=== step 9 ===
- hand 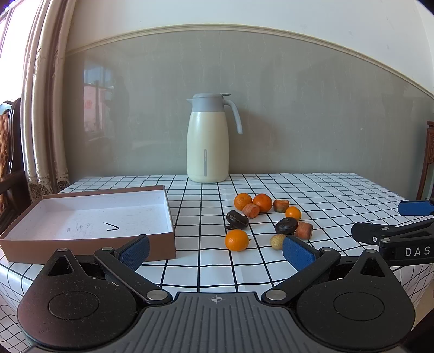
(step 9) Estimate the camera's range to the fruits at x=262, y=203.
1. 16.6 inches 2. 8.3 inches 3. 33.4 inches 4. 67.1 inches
1.
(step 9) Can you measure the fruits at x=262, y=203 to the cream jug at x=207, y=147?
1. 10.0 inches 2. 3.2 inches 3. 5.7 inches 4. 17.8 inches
1.
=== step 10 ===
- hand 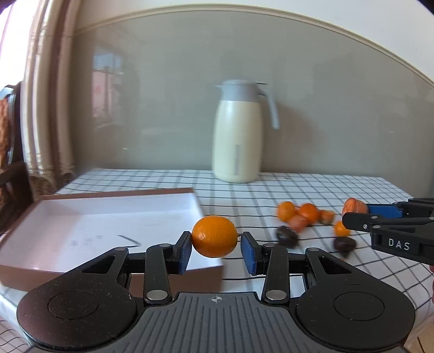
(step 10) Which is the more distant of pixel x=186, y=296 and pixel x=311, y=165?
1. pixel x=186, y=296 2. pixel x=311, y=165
2.
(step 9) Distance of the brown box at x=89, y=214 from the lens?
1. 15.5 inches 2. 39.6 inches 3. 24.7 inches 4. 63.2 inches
1.
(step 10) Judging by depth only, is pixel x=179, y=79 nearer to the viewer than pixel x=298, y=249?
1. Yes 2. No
2.
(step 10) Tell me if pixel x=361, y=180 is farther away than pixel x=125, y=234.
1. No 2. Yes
2.
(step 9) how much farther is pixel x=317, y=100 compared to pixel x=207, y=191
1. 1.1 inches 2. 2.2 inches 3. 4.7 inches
3.
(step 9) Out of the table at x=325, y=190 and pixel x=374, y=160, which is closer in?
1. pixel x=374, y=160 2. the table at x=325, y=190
2.
